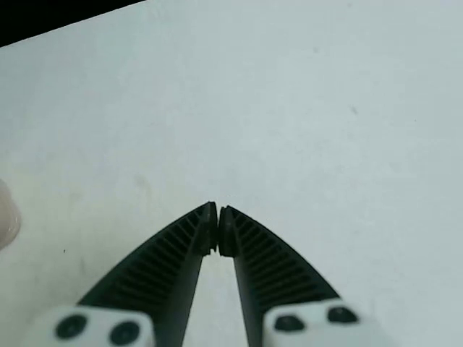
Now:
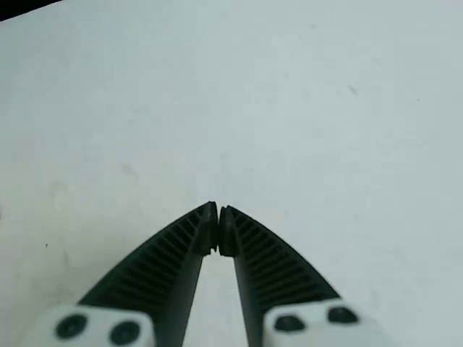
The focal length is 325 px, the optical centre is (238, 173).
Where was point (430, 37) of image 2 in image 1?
[427, 60]
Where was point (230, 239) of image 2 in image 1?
on the gripper
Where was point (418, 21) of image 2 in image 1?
[415, 45]
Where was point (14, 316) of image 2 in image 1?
[32, 317]
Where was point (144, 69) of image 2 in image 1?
[157, 85]
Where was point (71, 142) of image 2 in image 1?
[88, 154]
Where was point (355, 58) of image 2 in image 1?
[356, 79]
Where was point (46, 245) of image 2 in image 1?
[64, 251]
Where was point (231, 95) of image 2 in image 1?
[238, 111]
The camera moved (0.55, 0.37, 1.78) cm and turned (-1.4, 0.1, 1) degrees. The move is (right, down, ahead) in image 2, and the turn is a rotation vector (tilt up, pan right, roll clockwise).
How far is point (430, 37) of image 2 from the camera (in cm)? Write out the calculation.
In image 1: (427, 60)
Lens distortion: small
Corrected for the turn = (427, 60) rotated by (1.4, -0.1, -1) degrees = (426, 48)
Disparity in y = 48 - 37 = 11 px
Pixels from centre = 48 - 173 = -125 px
Depth = (focal length * move down - pixels from centre * move ahead) / disparity = (325 * 0.37 - (-125) * 1.78) / 11 = (120.25 - (-222.5)) / 11 = 342.75 / 11 = 31.2 cm
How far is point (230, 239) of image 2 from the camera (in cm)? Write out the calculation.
In image 1: it moves with the camera, so can't triangulate
Depth ≈ 12.3 cm
